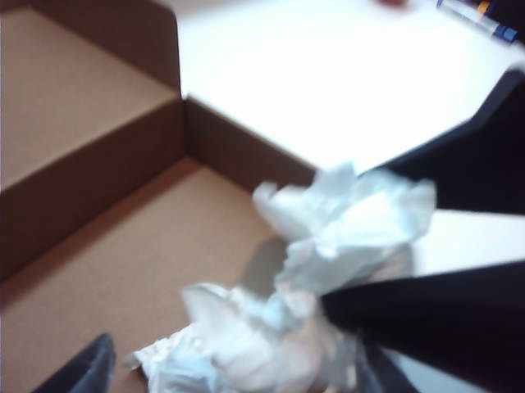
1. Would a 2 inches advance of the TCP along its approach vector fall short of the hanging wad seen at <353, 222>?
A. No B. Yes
A
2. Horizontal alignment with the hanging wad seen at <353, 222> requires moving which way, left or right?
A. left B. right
B
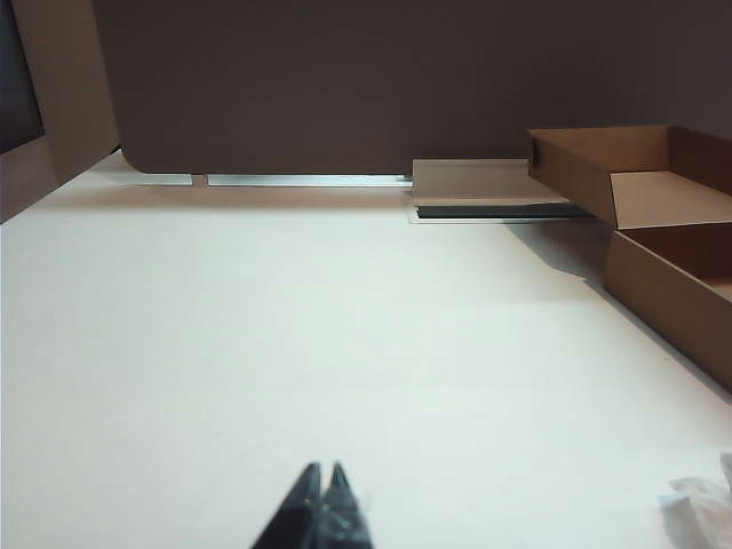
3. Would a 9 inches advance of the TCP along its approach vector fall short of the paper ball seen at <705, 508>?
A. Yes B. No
B
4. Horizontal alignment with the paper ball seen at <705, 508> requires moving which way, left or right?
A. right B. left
A
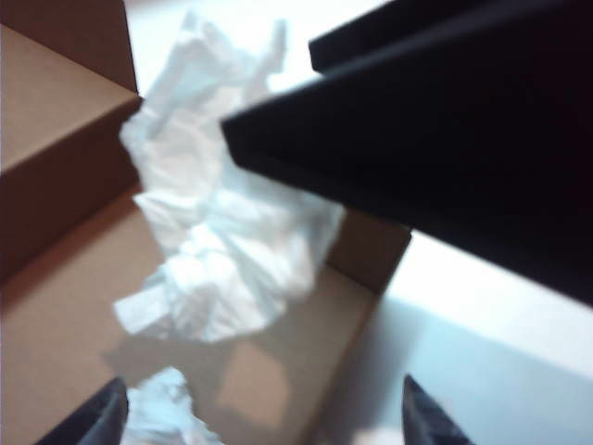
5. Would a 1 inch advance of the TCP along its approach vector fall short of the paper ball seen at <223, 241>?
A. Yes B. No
A
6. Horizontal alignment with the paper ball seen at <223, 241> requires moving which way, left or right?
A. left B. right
A
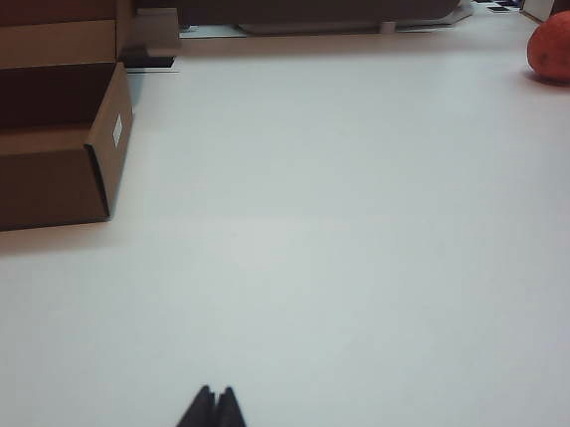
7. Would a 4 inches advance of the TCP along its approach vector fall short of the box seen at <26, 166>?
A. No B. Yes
B
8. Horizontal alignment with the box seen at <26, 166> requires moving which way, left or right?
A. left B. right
A
